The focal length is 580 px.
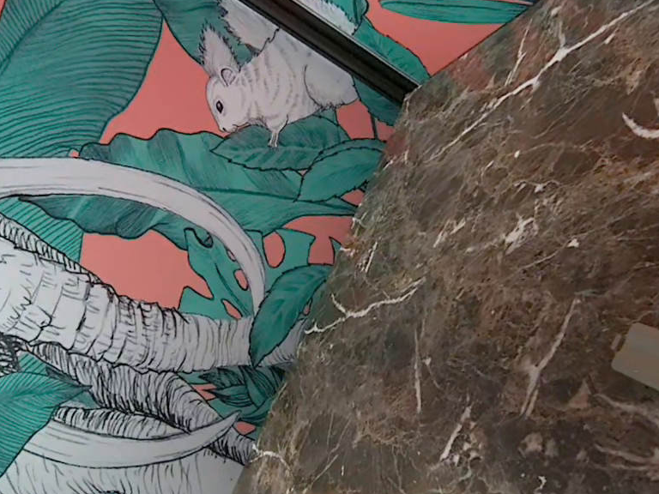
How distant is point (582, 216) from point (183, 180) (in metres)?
0.569

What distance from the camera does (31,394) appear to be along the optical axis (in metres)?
0.727

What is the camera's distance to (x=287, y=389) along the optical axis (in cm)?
74.0

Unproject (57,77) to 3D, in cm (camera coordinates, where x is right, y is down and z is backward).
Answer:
(-36.5, -20.7, -76.7)

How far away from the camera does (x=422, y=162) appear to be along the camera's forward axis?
2.227 feet

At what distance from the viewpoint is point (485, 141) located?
555mm

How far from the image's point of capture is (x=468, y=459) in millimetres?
359

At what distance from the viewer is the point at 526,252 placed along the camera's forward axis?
413 millimetres

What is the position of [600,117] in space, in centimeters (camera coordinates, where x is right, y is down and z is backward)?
(18.0, -7.9, -41.4)

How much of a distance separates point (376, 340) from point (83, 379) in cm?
43.0

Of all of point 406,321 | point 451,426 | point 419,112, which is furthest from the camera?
point 419,112

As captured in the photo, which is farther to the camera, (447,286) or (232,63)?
(232,63)

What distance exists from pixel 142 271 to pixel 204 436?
0.782 ft

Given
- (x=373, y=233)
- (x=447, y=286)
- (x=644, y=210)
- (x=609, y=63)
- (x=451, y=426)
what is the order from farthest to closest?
(x=373, y=233) > (x=447, y=286) > (x=609, y=63) > (x=451, y=426) > (x=644, y=210)

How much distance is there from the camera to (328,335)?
2.269 ft

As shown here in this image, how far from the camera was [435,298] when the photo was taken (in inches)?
19.73

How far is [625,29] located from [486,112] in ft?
0.528

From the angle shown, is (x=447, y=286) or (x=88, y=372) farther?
(x=88, y=372)

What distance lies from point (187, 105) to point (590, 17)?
523mm

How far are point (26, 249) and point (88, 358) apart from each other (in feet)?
0.518

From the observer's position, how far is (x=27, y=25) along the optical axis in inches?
29.91

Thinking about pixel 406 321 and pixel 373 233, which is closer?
pixel 406 321

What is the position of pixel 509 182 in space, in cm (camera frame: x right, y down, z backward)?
(14.1, -4.5, -48.1)
